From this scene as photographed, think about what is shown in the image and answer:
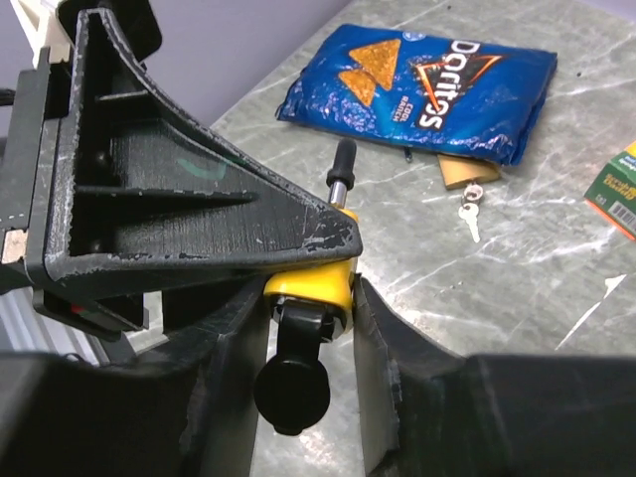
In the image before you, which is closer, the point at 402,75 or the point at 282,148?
the point at 402,75

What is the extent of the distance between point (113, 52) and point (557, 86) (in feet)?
1.593

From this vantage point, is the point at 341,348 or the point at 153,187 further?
the point at 341,348

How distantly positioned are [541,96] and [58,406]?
49.9 centimetres

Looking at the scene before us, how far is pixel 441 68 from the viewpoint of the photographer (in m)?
0.461

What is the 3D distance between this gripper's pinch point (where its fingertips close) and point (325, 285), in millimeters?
31

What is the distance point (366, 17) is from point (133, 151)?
1.829 ft

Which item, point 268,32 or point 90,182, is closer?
point 90,182

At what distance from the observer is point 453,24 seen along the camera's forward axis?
20.92 inches

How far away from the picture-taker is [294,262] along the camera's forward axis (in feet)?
0.385

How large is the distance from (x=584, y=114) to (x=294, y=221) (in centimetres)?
45.2

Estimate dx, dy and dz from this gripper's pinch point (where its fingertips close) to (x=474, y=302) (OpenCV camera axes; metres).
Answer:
(0.154, 0.047, 0.239)

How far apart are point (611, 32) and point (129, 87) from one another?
56.3 cm

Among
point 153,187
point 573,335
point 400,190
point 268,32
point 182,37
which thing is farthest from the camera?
point 268,32

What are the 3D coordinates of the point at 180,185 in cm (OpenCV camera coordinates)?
(-4.6, -1.6, 12.4)

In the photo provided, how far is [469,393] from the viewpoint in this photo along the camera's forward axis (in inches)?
1.40

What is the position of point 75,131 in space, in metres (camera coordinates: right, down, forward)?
(-0.071, -0.030, 0.111)

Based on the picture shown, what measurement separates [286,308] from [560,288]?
1.152 ft

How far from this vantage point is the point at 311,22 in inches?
24.29

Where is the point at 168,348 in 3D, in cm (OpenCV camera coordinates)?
(-3.2, 2.3, 8.0)

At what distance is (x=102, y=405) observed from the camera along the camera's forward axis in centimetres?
4.5

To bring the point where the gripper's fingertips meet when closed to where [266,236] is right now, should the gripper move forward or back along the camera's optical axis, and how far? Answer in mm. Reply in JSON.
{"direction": "back", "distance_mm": 30}

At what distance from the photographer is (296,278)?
0.393 feet

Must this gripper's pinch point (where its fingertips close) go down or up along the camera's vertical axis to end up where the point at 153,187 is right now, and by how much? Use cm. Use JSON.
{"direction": "up", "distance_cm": 3.4}

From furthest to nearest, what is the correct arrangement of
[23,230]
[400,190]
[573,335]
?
[400,190], [573,335], [23,230]

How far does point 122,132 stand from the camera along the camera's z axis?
5.10 inches

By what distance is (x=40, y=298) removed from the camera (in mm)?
107
